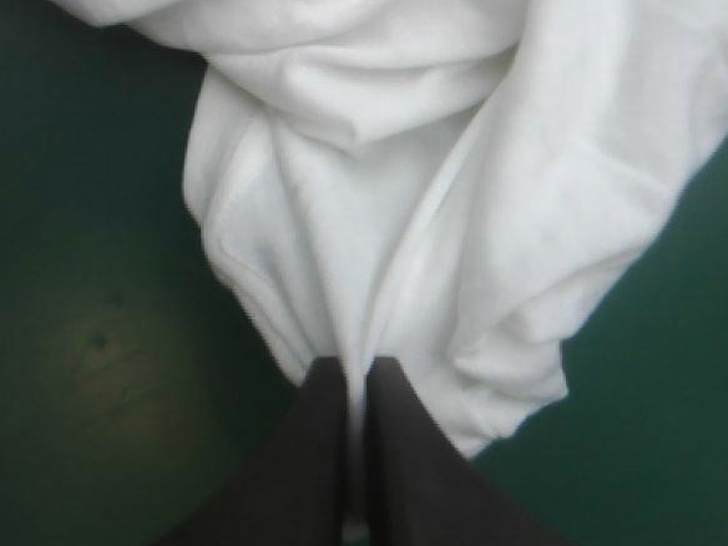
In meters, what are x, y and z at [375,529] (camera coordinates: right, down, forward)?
(0.002, 0.039, 0.097)

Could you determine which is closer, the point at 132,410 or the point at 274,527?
the point at 274,527

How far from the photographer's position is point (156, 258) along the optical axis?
0.576 ft

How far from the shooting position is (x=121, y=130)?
168 millimetres

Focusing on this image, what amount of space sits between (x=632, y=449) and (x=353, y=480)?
12.3 centimetres

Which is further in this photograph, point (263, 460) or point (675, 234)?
point (675, 234)

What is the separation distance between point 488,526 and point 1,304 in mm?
157

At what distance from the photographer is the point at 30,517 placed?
0.628ft

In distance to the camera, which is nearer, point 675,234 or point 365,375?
point 365,375

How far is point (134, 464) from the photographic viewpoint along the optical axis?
0.188 metres

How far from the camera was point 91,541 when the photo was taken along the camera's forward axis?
195mm

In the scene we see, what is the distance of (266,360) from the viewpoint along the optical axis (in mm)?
183

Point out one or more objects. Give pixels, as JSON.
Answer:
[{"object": "T-shirt", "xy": [373, 220]}]

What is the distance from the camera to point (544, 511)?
0.653 ft

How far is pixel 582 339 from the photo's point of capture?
18.8cm

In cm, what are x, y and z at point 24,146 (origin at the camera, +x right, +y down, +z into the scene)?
(-9.3, -3.5, 16.7)

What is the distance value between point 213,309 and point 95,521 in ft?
0.251

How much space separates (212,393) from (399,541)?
12.9cm
